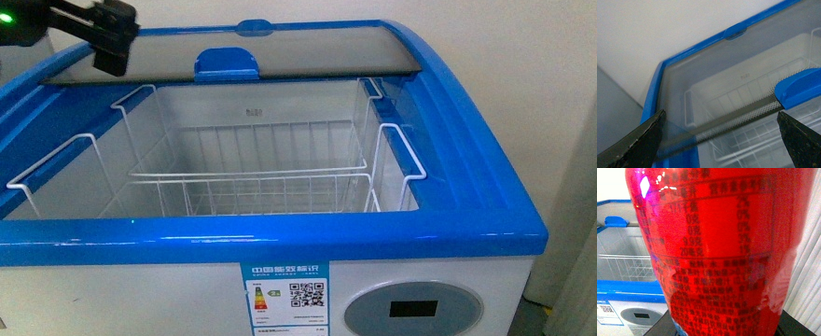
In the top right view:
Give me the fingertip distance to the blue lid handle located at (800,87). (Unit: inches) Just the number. 5.0
